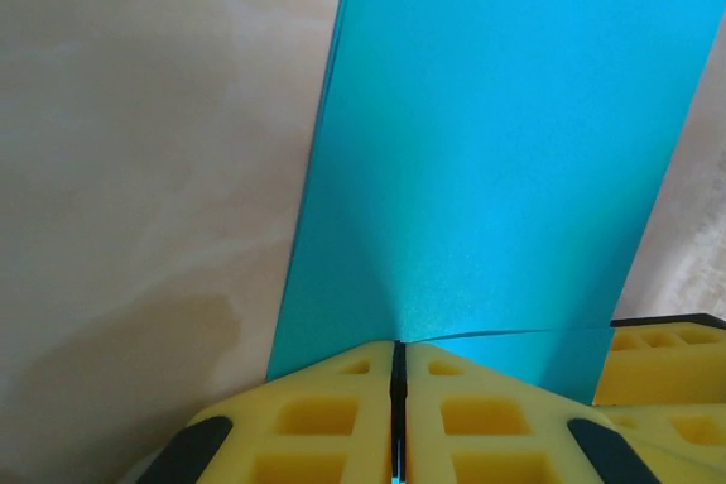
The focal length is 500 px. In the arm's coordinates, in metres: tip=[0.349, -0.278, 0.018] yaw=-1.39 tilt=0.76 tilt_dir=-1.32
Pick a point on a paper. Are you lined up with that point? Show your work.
Paper: at (528, 23)
Where the gripper would land if lowered vertically: (390, 359)
Error right in the image ≈ 0.029 m
Error up in the image ≈ 0.061 m
Image right, in the arm's axes = (cos(yaw), sin(yaw)) = (cos(-1.39), sin(-1.39)) = (0.180, -0.984)
Image up, in the arm's axes = (-sin(yaw), cos(yaw)) = (0.984, 0.180)
Move = error right × image right + error up × image up = 0.029 × (0.180, -0.984) + 0.061 × (0.984, 0.180) = (0.065, -0.018) m
Goal = tip + move = (0.349, -0.278) + (0.065, -0.018) = (0.414, -0.296) m
Distance to move = √(0.065² + (-0.018)²) = 0.067 m
Lined up (within 0.02 m)? 0.067 ≥ 0.02, so no
